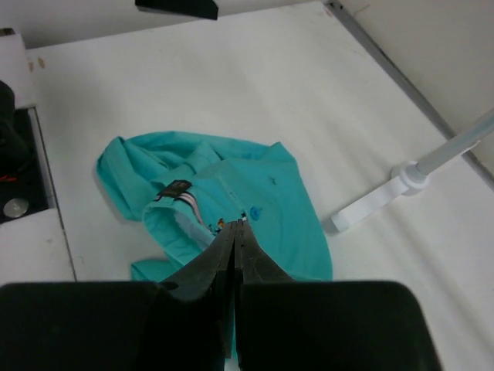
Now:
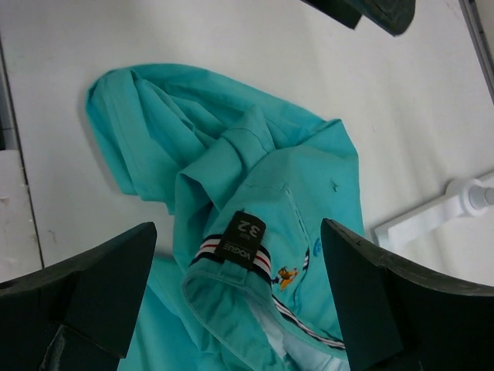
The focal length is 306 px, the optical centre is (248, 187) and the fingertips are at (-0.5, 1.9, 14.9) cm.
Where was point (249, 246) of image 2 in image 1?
[177, 190]
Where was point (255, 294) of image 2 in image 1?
[179, 209]
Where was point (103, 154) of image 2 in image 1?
[111, 199]
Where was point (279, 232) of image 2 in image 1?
[209, 193]
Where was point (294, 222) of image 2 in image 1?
[224, 192]
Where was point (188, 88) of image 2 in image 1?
[163, 145]
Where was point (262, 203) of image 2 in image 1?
[195, 178]
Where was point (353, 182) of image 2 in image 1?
[294, 178]
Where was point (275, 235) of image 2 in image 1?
[204, 193]
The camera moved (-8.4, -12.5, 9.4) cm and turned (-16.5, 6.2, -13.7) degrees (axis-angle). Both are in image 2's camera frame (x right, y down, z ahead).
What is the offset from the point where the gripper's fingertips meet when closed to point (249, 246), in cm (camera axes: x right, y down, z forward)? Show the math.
Same point in image 1: (177, 190)
Lens distortion: small
Corrected for the turn = (177, 190) rotated by (16.5, -6.2, 13.7) degrees = (149, 76)
Disparity in y = 76 - 246 = -170 px
Pixels from centre = 76 - 187 = -111 px
Depth = (focal length * move down - pixels from centre * move ahead) / disparity = (306 * (-12.5) - (-111) * 9.4) / (-170) = (-3825 - (-1043.4)) / (-170) = -2781.6 / (-170) = 16.4 cm
Right of the camera = (x - centre x) * depth / focal length = (249 - 248) * 16.4 / 306 = 0.1 cm
Down from the camera = (y - centre y) * depth / focal length = (246 - 187) * 16.4 / 306 = 3.2 cm
From the fingertips = (right, down, depth) - fingertips = (0.1, 3.2, 16.4) - (-0.5, 1.9, 14.9) = (0.6, 1.3, 1.5) cm
Between the fingers? no
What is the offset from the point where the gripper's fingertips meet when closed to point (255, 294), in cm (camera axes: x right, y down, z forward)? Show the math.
Same point in image 1: (179, 209)
Lens distortion: small
Corrected for the turn = (179, 209) rotated by (16.5, -6.2, 13.7) degrees = (148, 97)
Disparity in y = 97 - 294 = -197 px
Pixels from centre = 97 - 187 = -90 px
Depth = (focal length * move down - pixels from centre * move ahead) / disparity = (306 * (-12.5) - (-90) * 9.4) / (-197) = (-3825 - (-846)) / (-197) = -2979 / (-197) = 15.1 cm
Right of the camera = (x - centre x) * depth / focal length = (255 - 248) * 15.1 / 306 = 0.3 cm
Down from the camera = (y - centre y) * depth / focal length = (294 - 187) * 15.1 / 306 = 5.3 cm
From the fingertips = (right, down, depth) - fingertips = (0.3, 5.3, 15.1) - (-0.5, 1.9, 14.9) = (0.8, 3.4, 0.2) cm
Between the fingers? no
